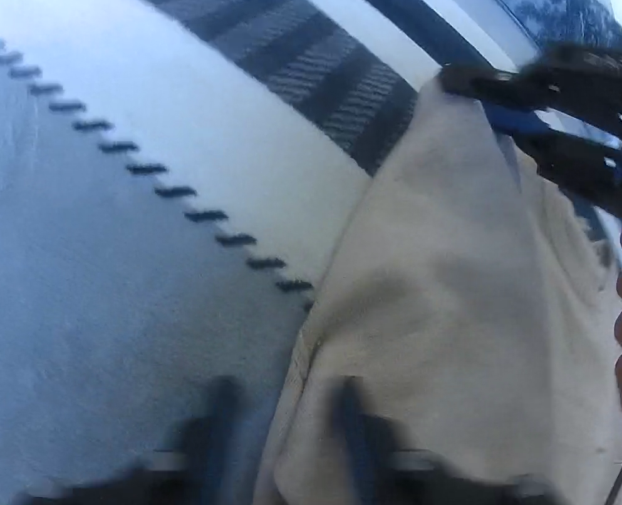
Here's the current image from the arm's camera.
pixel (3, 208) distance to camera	9.3 centimeters
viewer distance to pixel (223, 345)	12.0 centimeters
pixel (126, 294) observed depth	10.8 centimeters
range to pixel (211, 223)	13.1 centimeters
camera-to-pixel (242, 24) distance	17.3 centimeters
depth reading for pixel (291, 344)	13.3 centimeters
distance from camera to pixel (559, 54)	12.9 centimeters
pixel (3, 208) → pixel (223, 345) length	8.7 centimeters
